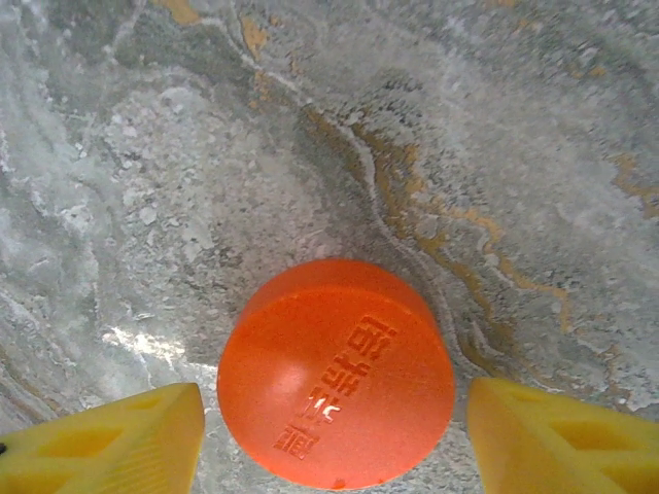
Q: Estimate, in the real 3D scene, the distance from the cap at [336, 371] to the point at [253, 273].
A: It comes to 0.031 m.
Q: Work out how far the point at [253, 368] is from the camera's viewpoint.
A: Somewhere near 0.084 m.
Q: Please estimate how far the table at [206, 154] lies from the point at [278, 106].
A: I'd say 0.019 m.
